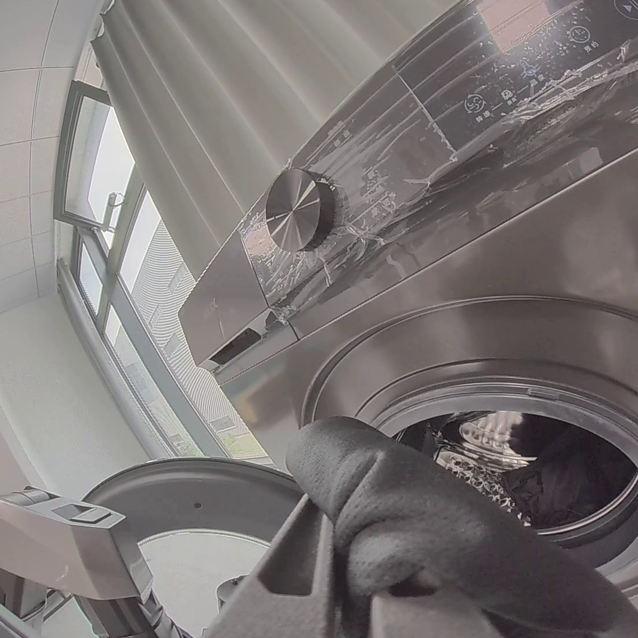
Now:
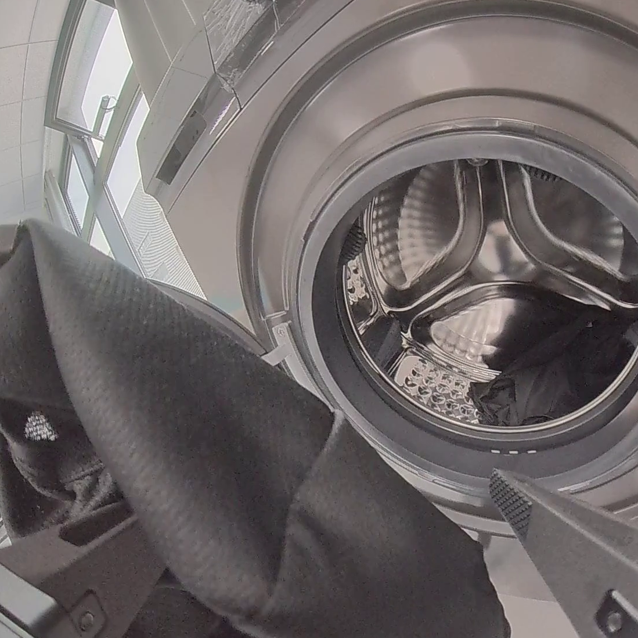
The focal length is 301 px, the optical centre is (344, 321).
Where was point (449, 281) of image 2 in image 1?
hidden
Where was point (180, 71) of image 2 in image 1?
[223, 280]
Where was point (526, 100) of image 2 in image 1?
[548, 369]
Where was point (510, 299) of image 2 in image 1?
hidden
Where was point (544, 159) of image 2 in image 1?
[561, 414]
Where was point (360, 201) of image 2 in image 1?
[413, 423]
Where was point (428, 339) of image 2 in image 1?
[460, 439]
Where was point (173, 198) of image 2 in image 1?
[228, 376]
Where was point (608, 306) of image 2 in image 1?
hidden
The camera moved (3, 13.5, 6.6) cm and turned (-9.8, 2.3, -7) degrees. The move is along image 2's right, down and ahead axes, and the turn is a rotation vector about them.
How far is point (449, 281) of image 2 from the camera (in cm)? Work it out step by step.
Same point in image 1: hidden, so can't triangulate
Depth ≈ 49.7 cm
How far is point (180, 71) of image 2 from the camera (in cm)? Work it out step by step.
Same point in image 1: (223, 280)
Lens distortion: too large to triangulate
Depth ≈ 21.7 cm
